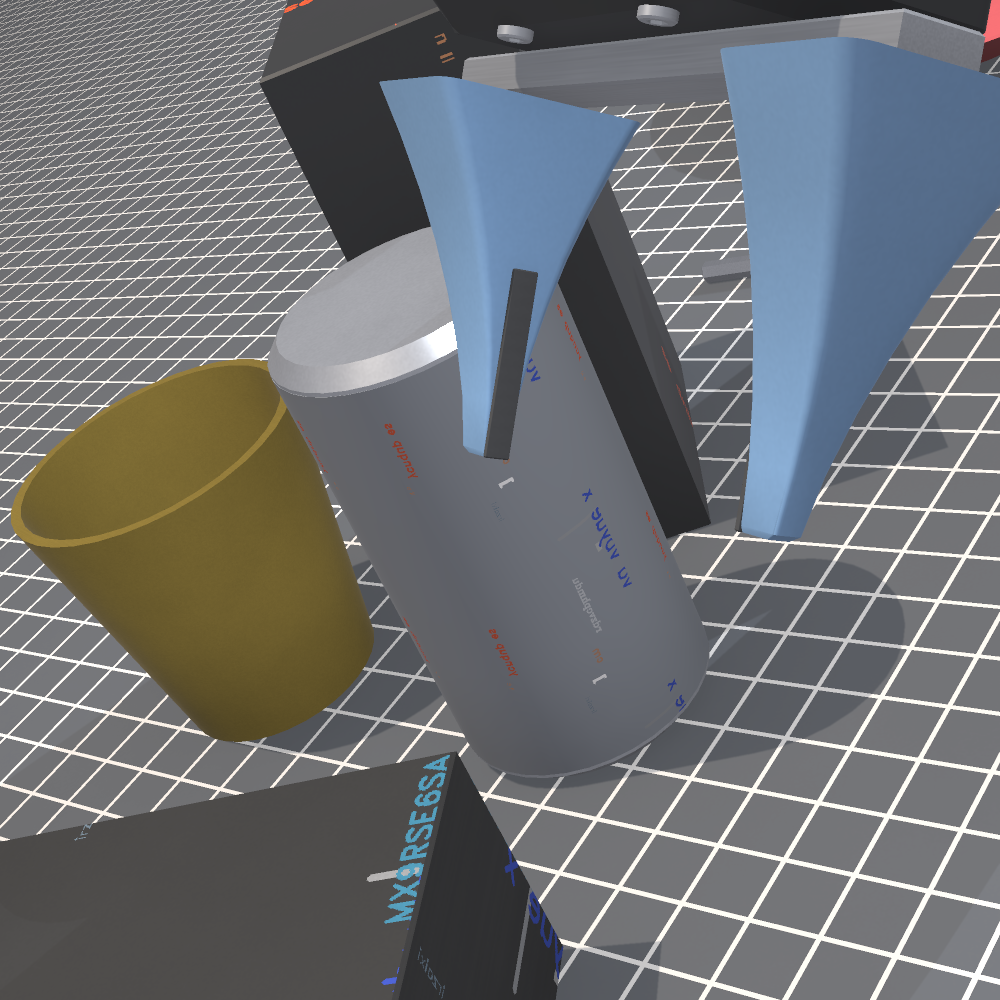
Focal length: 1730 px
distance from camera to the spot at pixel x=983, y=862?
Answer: Estimated at 0.348m.
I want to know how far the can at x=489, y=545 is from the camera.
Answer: It's 0.376m away.
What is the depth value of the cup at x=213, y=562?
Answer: Roughly 0.441m.
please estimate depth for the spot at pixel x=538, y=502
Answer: The depth is 0.375m.
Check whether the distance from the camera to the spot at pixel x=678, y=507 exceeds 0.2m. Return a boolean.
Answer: True
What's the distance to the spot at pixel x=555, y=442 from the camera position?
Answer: 0.373m.
